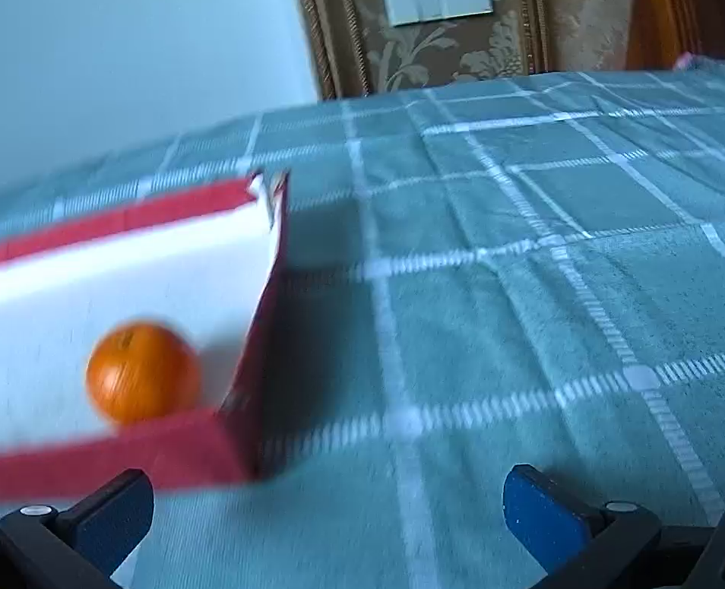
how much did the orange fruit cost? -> can't tell from a photo
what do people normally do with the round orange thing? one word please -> eat
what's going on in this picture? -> a gripper is over a table with a teal checked cloth, next to an open red and white box with an orange fruit in it.
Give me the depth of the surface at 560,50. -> 95.6 centimeters.
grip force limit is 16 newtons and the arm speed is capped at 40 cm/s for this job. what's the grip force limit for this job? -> the grip force limit is 16 newtons.
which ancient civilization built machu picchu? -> machu picchu was built by the inca.
